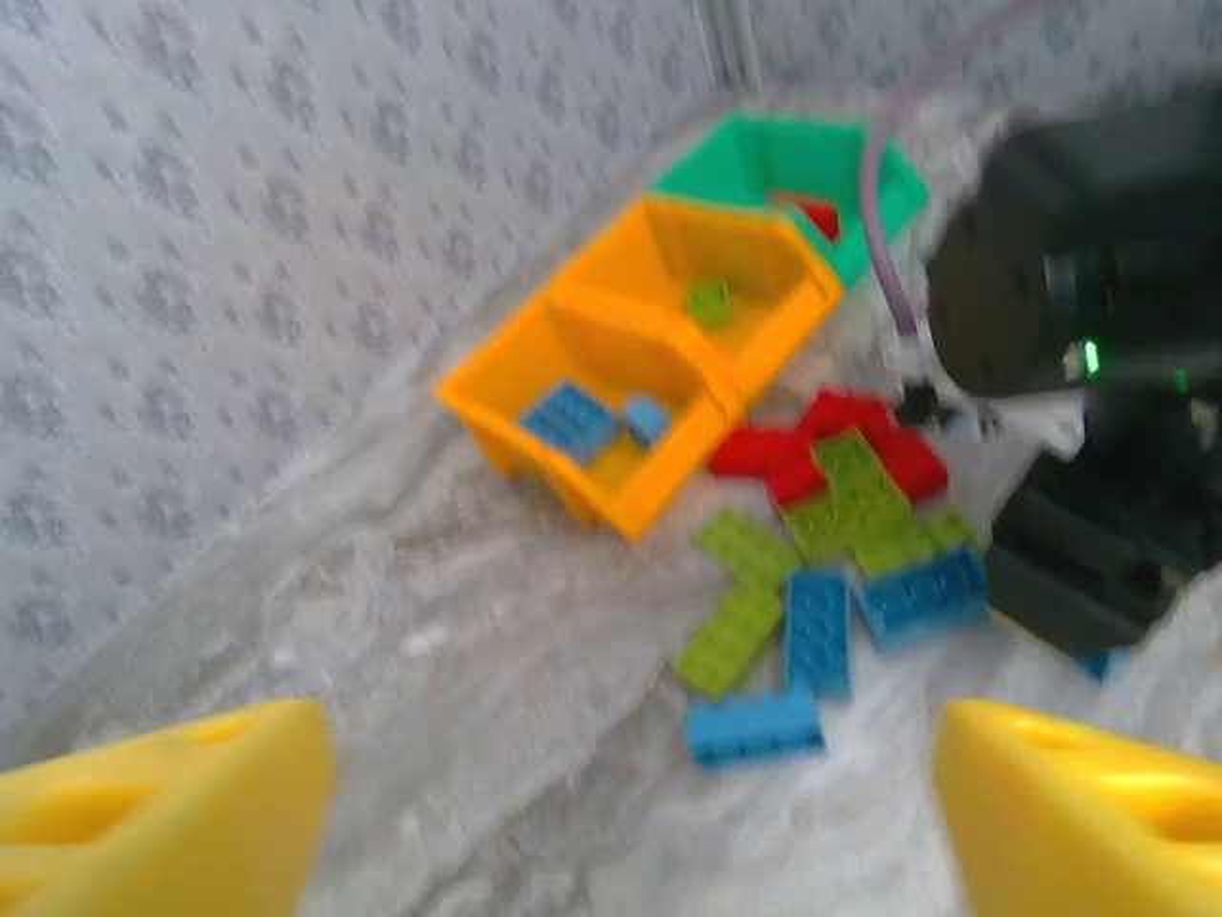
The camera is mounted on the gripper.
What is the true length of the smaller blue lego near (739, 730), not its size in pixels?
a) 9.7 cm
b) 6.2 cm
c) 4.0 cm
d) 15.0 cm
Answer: b) 6.2 cm
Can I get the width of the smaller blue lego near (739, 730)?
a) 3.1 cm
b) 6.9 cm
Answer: a) 3.1 cm
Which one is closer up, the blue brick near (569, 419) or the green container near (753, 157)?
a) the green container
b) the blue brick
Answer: b) the blue brick
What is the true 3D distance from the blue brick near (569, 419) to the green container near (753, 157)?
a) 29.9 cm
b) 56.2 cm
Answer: a) 29.9 cm
